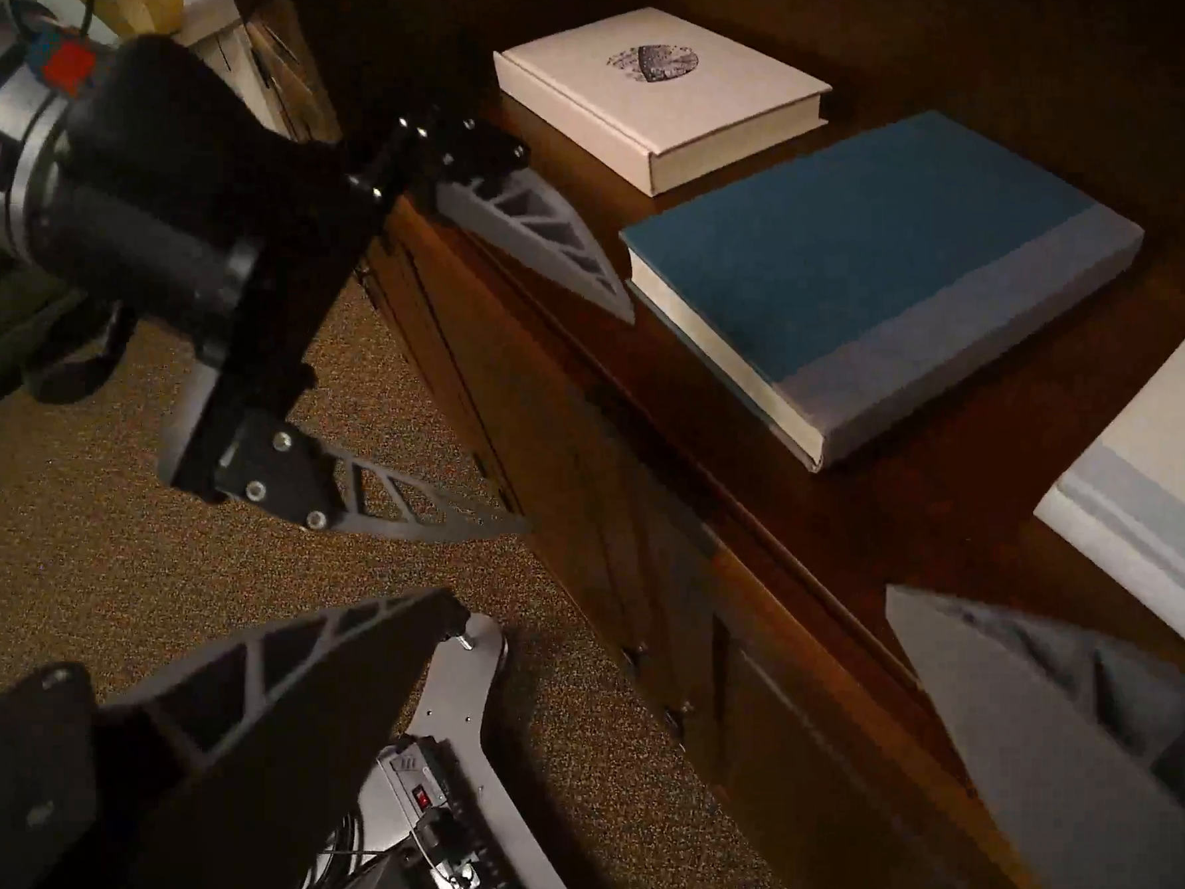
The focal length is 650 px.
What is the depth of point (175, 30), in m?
1.40
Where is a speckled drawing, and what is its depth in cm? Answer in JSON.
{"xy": [653, 63], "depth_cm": 48.1}
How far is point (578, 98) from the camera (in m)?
0.45
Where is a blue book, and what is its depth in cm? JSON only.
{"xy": [854, 278], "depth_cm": 30.7}
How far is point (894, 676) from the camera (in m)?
0.23
